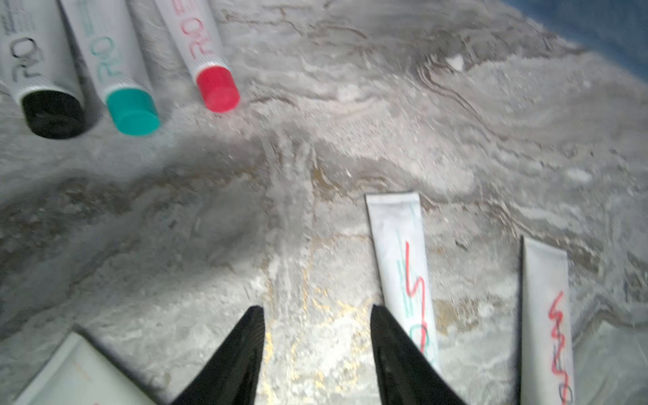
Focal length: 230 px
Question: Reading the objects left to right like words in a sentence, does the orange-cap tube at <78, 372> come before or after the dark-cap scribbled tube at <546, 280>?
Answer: Before

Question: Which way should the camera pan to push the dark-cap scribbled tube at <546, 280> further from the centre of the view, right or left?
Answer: Left

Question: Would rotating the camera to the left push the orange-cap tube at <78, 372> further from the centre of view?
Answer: No

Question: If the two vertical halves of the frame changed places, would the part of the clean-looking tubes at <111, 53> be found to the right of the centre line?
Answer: Yes

